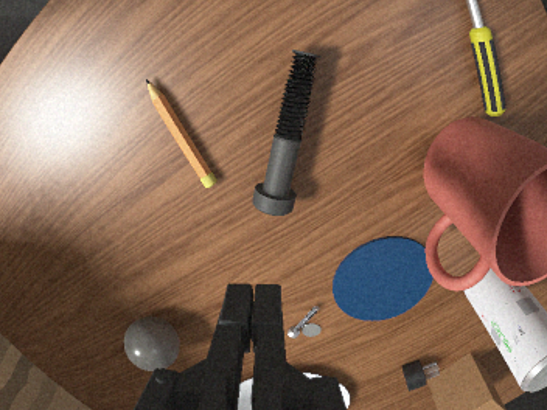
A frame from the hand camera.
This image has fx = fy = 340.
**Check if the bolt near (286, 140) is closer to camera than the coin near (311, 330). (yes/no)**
Yes.

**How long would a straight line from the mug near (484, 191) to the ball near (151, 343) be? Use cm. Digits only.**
29

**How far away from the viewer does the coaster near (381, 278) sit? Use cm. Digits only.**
30

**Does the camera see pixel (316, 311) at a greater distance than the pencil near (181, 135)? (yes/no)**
Yes.

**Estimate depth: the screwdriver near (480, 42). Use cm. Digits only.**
19

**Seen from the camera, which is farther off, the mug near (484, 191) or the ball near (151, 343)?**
ball

